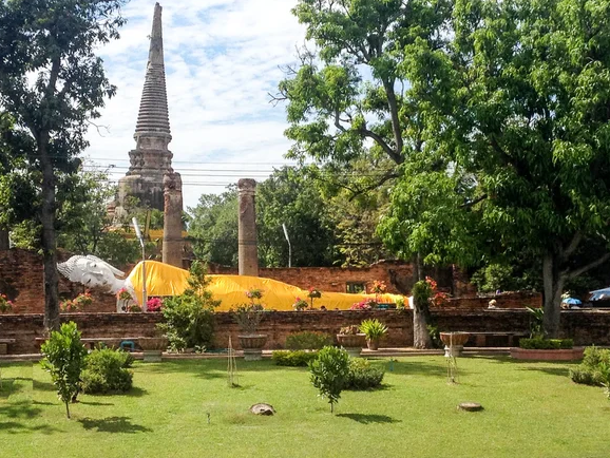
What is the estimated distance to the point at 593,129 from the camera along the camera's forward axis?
695 inches

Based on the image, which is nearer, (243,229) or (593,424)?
(593,424)

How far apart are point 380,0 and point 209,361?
9725mm

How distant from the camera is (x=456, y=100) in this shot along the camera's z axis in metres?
18.6

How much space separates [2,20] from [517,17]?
1238 cm

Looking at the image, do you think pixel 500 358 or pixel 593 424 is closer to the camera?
pixel 593 424

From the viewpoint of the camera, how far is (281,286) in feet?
88.0

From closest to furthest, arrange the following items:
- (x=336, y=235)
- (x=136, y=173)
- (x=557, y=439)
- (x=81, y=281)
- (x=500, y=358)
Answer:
(x=557, y=439) < (x=500, y=358) < (x=81, y=281) < (x=336, y=235) < (x=136, y=173)

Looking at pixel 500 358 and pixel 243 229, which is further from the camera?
pixel 243 229

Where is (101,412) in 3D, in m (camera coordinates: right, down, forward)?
(-2.81, 2.53, 11.14)

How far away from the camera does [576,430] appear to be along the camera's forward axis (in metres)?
10.1

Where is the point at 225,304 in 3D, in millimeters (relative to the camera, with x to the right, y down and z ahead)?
(-2466, 2336, 24922)

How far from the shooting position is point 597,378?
13.5 metres

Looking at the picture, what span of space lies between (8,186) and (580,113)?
1312cm

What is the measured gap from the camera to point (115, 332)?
70.5 ft

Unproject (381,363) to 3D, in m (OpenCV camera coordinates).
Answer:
(1.62, 2.86, 17.08)

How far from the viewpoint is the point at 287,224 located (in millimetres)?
44535

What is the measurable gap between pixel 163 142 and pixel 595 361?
4849 cm

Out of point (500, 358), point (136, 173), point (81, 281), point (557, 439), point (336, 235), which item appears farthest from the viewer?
point (136, 173)

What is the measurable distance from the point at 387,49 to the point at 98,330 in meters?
10.5

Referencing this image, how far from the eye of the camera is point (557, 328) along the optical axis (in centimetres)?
1981

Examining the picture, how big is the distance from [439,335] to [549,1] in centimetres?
866

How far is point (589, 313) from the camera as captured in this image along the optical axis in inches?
873
